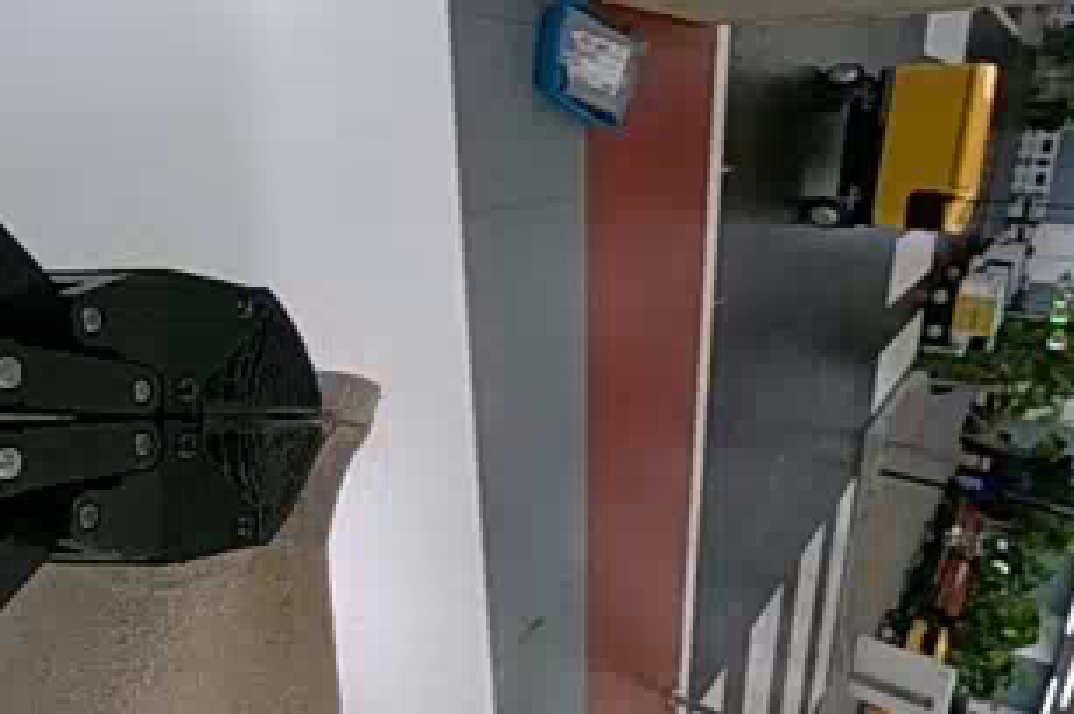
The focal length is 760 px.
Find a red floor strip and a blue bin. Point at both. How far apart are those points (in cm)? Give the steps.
Red floor strip: pixel (641, 369), depth ≈ 268.1 cm
Blue bin: pixel (554, 61), depth ≈ 177.2 cm
Gap across the image ≈ 72.6 cm
Depth gap = 268.1 - 177.2 = 90.9 cm
Straight-line distance = √(gap across the image² + depth gap²) = √(72.6² + 90.9²) = 116.3 cm
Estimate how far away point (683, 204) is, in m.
2.712
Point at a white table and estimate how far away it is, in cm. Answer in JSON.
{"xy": [201, 159], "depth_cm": 36.3}
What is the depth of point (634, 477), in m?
2.792
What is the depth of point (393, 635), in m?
0.546
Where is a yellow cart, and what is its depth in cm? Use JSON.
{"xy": [935, 145], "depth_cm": 334.0}
